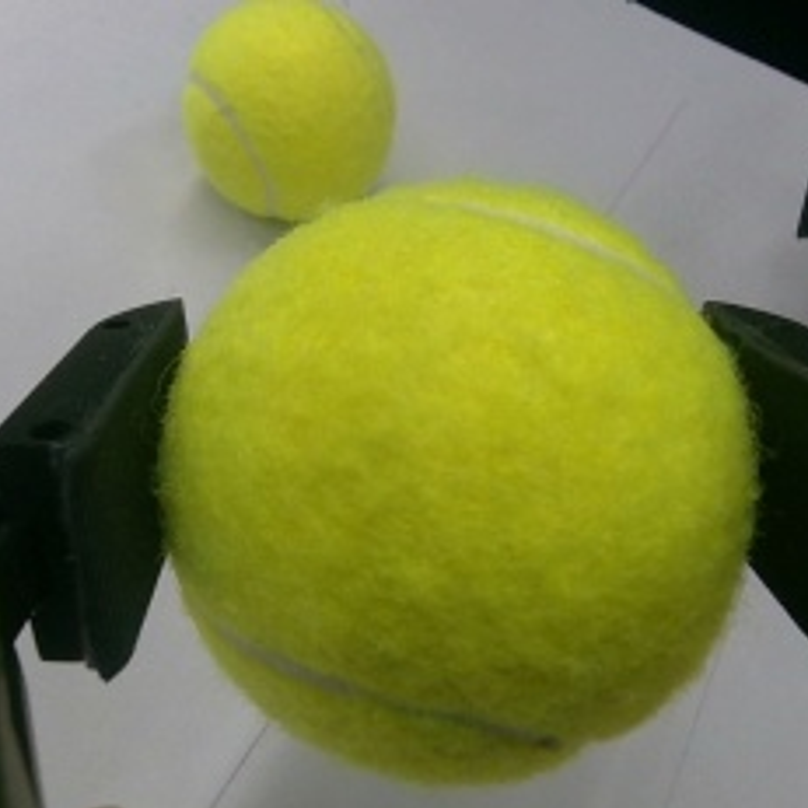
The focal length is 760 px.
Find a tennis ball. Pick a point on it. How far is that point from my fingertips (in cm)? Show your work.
Where the fingertips would meet: pixel (424, 387), depth ≈ 10.8 cm
Tennis ball: pixel (459, 459), depth ≈ 7.3 cm
Ahead = object depth - fingertip depth = 7.3 - 10.8 = -3.5 cm
Right of the fingertips ≈ 0.2 cm
Down from the fingertips ≈ 0.8 cm
Straight-line distance = √(ahead² + right² + down²) = √((-3.5)² + 0.2² + 0.8²) = 3.6 cm
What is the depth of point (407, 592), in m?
0.074
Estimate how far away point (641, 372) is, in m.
0.077
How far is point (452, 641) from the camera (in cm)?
7.4
